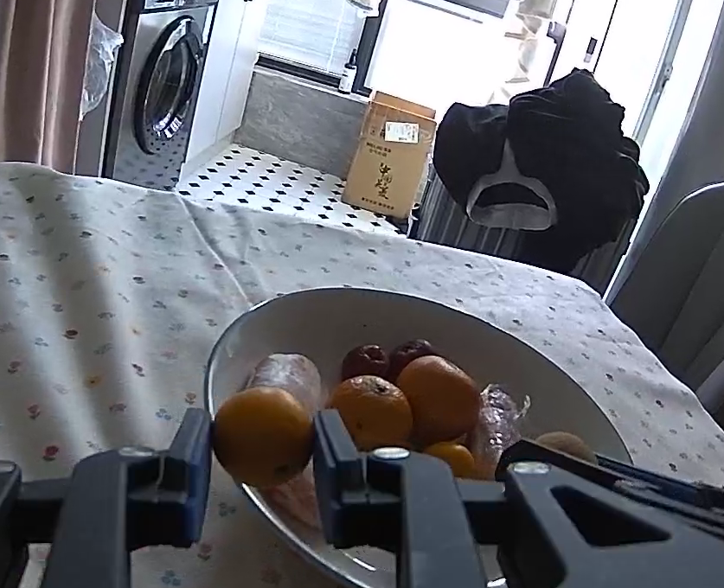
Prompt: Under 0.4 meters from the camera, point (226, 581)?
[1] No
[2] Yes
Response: [2] Yes

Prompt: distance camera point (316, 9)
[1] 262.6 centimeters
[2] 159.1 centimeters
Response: [1] 262.6 centimeters

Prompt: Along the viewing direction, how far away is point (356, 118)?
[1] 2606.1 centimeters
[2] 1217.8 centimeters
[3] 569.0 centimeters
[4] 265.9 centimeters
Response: [4] 265.9 centimeters

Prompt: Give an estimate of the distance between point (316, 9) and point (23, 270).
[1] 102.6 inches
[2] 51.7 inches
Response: [1] 102.6 inches

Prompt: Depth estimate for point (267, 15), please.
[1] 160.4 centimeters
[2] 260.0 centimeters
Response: [2] 260.0 centimeters

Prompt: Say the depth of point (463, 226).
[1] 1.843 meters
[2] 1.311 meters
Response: [2] 1.311 meters

